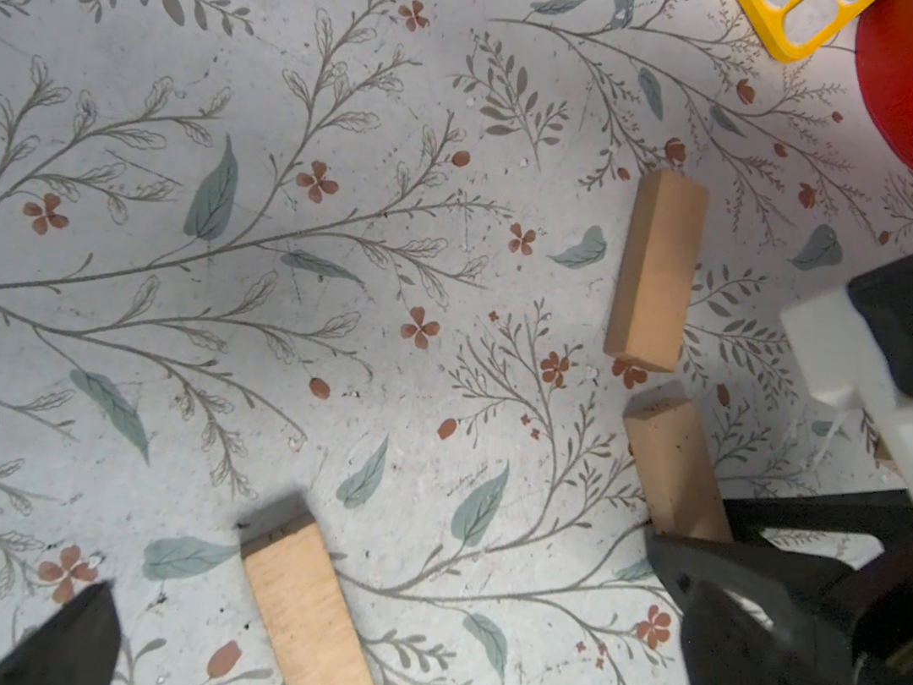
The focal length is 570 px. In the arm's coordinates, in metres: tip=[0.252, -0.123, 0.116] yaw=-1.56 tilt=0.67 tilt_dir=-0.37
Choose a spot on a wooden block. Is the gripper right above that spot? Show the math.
Wooden block: pixel (293, 584)
Going straight down, the gripper lands at: (304, 500)
Gap right in the image: about -0.004 m
Gap up in the image: about -0.022 m
Image right, in the arm's axes = (cos(yaw), sin(yaw)) = (cos(-1.56), sin(-1.56)) = (0.011, -1.000)
Image up, in the arm's axes = (-sin(yaw), cos(yaw)) = (1.000, 0.011)
Move = gap right * image right + gap up * image up = -0.004 * (0.011, -1.000) + (-0.022) * (1.000, 0.011) = (-0.022, 0.004) m
New position = tip + move = (0.252, -0.123) + (-0.022, 0.004) = (0.230, -0.119) m
Distance to move = sqrt((-0.022)^2 + 0.004^2) = 0.022 m
Lined up (within 0.02 m)? 0.022 >= 0.02, so no
